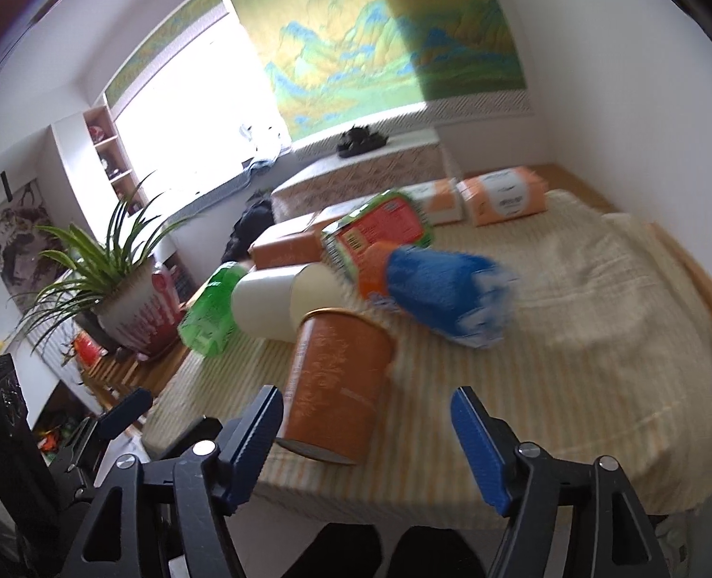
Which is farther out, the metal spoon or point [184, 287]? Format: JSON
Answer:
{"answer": null}
